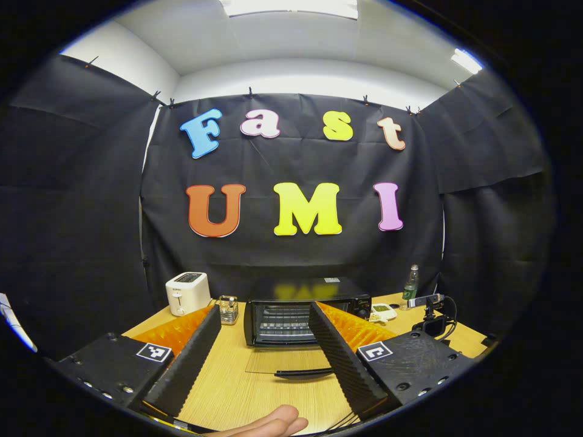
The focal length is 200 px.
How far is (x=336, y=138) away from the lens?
1.002 meters

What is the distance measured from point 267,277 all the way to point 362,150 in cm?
92.5

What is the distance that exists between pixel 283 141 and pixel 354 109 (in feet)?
1.912

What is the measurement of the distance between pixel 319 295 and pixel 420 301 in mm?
535

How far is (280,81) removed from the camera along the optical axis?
1.059m

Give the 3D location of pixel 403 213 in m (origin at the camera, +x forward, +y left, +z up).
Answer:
(0.945, -0.622, 0.032)

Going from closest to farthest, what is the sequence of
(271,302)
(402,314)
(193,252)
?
(271,302) < (402,314) < (193,252)

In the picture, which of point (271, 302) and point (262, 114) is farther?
point (262, 114)

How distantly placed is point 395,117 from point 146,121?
1.541 m

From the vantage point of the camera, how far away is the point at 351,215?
36.44 inches

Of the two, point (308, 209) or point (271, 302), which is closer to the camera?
point (271, 302)

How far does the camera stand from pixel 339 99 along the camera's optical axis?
1026 mm

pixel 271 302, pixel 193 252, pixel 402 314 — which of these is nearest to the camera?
pixel 271 302

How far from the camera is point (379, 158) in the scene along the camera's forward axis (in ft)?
3.230

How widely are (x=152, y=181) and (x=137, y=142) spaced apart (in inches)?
10.51

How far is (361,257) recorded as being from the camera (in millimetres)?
906

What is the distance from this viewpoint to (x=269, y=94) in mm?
977

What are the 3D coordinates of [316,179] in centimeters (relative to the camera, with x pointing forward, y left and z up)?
(94.8, -12.6, 22.1)

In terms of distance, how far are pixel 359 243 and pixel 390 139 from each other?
74.3cm

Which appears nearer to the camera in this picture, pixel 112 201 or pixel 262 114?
pixel 112 201

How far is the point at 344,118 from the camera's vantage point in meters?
1.017

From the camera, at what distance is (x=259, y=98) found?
38.15 inches

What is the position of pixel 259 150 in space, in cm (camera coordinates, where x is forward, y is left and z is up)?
(93.4, 15.9, 39.7)
